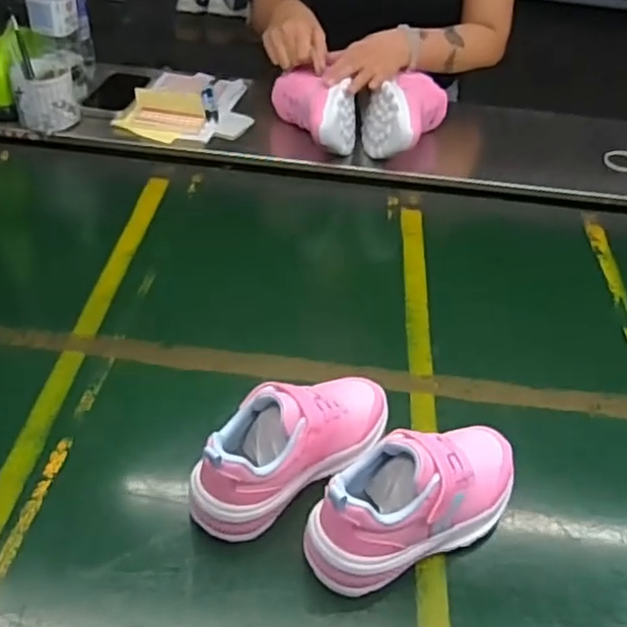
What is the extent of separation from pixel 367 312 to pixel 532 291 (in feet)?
0.861

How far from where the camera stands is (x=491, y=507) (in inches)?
21.82

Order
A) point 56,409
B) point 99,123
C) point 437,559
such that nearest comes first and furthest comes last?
point 437,559 → point 56,409 → point 99,123

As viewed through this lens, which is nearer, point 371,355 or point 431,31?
point 431,31

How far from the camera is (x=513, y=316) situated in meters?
1.045

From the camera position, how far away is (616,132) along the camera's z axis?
3.858 feet

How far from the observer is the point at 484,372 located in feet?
3.485

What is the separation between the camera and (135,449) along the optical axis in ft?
2.029

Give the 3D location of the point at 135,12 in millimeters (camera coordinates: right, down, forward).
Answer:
(-510, -862, 1922)

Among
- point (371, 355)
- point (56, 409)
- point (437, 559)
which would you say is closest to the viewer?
point (437, 559)

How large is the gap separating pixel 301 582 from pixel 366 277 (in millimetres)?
645

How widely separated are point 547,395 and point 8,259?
0.890 metres

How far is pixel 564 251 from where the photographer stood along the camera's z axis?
1.003 metres

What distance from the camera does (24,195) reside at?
104.3cm

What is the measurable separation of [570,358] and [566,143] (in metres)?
0.453

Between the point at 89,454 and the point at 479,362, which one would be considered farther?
the point at 479,362

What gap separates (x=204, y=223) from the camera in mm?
1032

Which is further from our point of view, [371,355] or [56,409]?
[371,355]

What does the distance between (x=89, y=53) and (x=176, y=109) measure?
193 millimetres

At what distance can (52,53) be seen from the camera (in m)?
0.999

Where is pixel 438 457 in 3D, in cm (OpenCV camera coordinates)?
(9.5, 10.8, 50.6)

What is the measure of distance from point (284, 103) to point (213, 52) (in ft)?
2.711

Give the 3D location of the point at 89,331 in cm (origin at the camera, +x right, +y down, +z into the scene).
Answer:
(-23.5, 1.9, 70.4)
